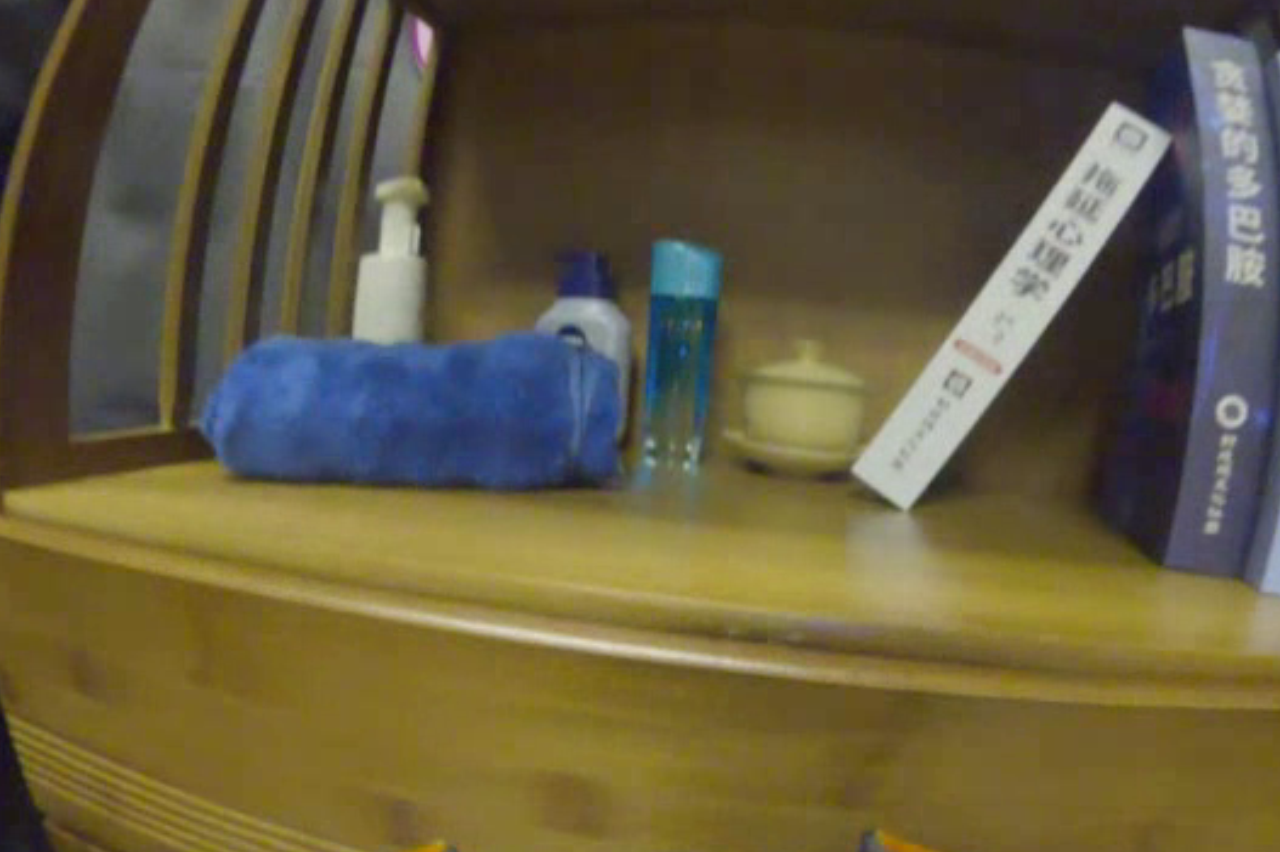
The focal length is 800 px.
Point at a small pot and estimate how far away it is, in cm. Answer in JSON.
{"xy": [807, 396], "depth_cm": 40.9}
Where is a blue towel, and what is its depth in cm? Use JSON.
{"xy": [484, 413], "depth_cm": 30.0}
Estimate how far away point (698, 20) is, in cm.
45.1
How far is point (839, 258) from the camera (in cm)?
48.6
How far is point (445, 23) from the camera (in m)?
0.46
